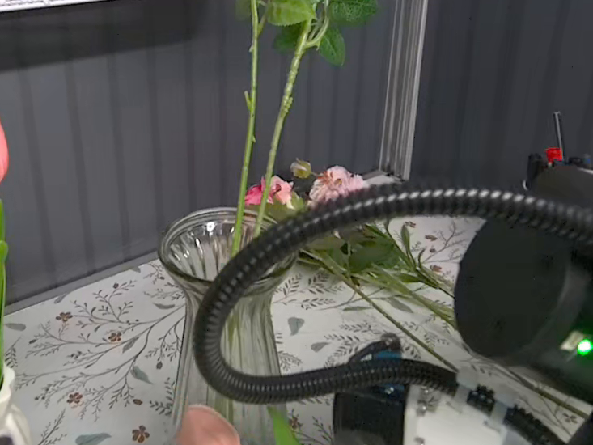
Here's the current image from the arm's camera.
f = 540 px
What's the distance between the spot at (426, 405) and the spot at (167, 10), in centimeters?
~55.5 centimeters.

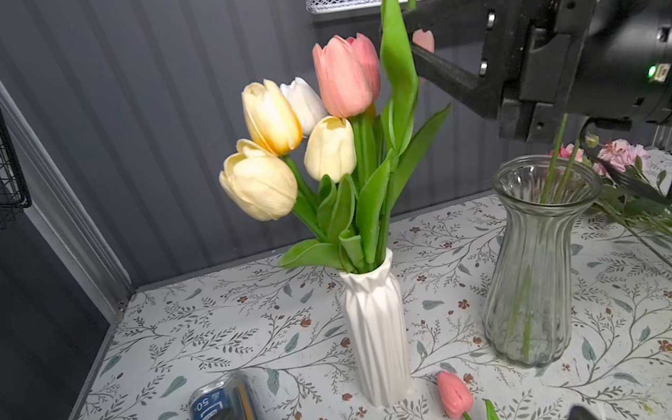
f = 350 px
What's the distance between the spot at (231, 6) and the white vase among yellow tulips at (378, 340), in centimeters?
~45.1 centimeters.

